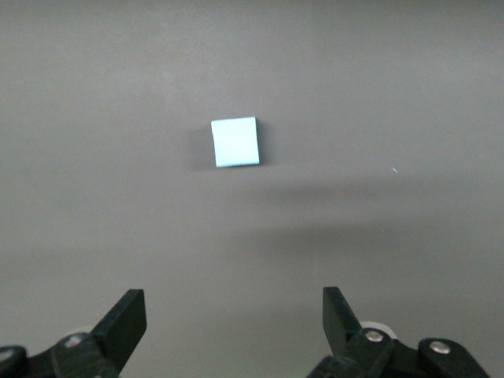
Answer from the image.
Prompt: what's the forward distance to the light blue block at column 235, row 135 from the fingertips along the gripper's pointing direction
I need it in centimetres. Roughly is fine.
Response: 25 cm

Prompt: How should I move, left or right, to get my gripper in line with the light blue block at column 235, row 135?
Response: left

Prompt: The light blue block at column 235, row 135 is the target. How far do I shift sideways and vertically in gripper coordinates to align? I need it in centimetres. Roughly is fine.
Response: left by 2 cm, up by 12 cm

